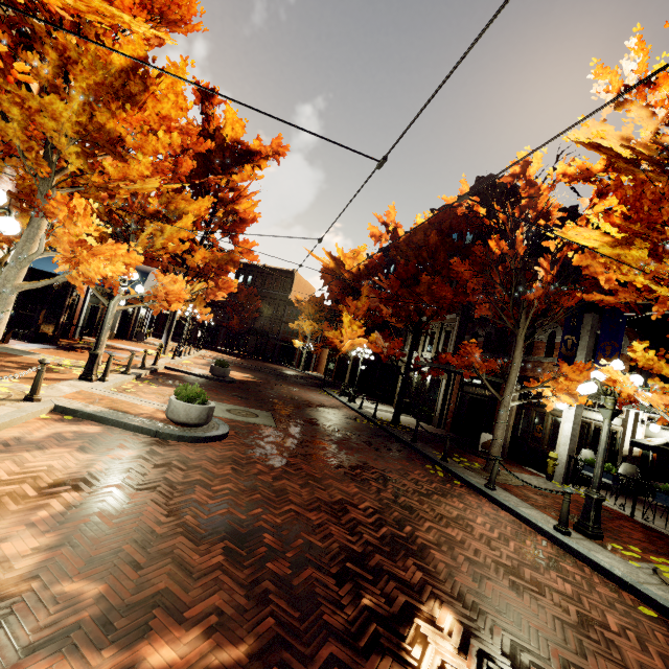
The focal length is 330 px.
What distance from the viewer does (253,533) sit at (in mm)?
4297

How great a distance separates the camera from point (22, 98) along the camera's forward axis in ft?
18.6

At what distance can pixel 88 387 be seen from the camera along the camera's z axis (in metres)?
8.95

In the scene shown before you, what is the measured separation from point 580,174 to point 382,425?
1093 centimetres

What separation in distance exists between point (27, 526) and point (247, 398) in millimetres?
10485

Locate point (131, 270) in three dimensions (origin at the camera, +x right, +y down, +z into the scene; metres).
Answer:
(-4.04, -1.28, 6.65)

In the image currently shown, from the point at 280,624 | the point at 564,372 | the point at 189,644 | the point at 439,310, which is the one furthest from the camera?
the point at 439,310

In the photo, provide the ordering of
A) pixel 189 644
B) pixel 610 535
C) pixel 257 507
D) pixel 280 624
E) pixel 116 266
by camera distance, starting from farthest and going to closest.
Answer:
pixel 610 535
pixel 116 266
pixel 257 507
pixel 280 624
pixel 189 644

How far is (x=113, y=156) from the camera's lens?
21.9 feet

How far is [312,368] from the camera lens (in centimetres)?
4734

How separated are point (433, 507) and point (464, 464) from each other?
4551 millimetres

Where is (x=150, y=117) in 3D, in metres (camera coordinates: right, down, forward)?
(-4.09, -4.81, 7.41)

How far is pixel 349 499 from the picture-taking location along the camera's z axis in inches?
242

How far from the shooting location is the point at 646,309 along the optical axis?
1262 cm

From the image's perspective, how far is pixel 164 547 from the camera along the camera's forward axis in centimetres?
363

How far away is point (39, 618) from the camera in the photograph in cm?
251

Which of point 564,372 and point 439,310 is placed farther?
point 439,310

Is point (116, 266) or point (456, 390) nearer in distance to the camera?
point (116, 266)

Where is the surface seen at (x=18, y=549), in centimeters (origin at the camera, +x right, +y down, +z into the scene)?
(-294, 200, 312)

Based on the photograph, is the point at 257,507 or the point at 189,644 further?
the point at 257,507

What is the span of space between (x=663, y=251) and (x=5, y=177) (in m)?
16.1

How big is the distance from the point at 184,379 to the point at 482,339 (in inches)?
568

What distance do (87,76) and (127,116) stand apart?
926 mm
